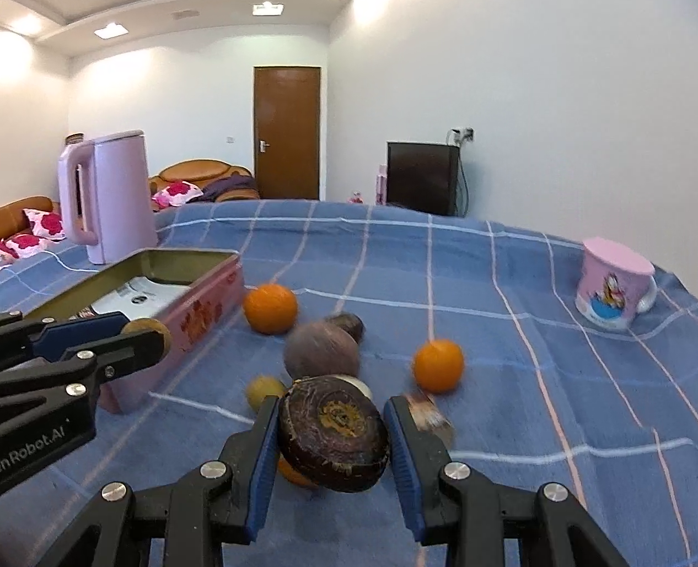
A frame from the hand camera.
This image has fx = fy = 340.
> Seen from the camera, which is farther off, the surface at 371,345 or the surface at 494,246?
the surface at 494,246
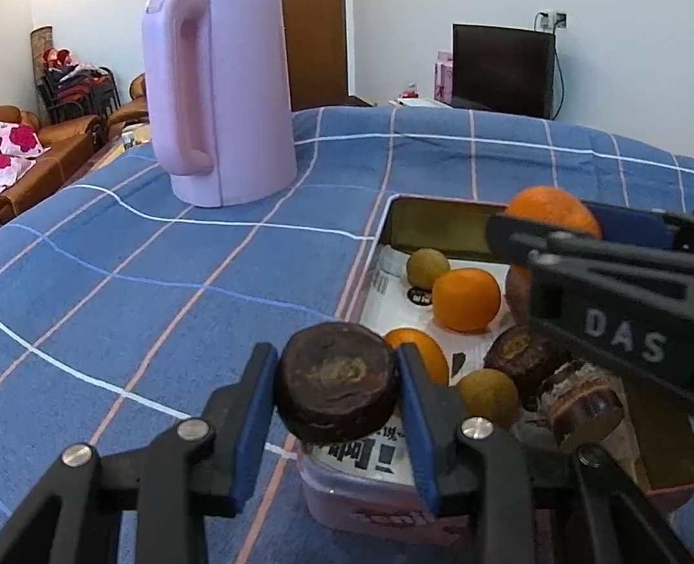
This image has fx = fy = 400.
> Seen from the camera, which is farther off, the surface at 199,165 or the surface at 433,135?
the surface at 433,135
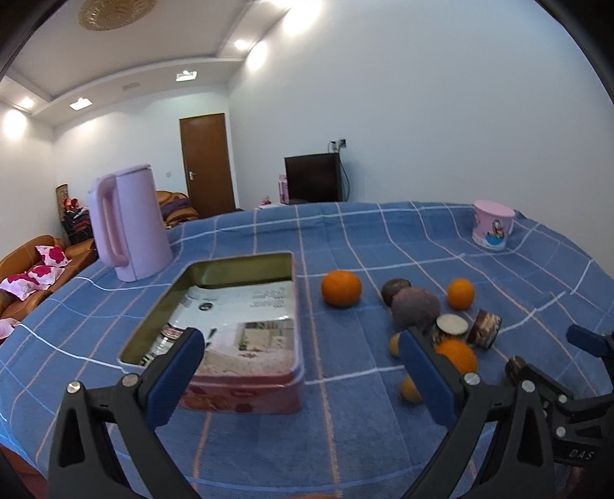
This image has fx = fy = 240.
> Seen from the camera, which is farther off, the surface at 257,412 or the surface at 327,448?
the surface at 257,412
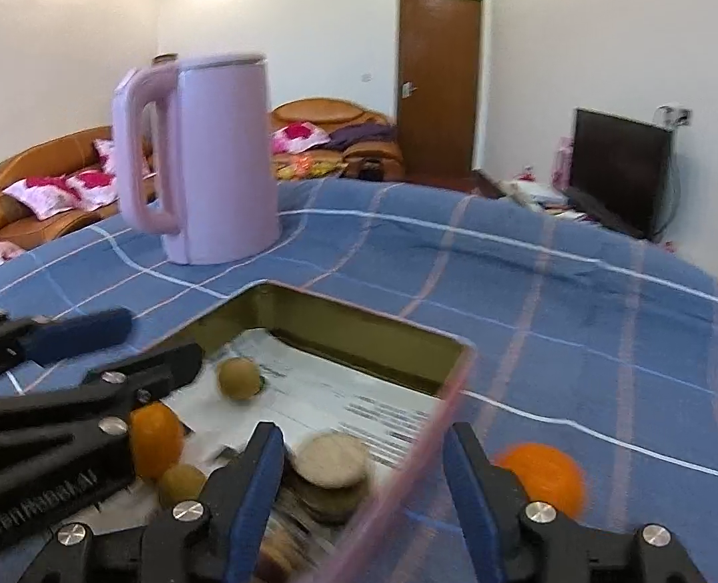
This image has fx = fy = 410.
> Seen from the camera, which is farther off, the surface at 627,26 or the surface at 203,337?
the surface at 627,26
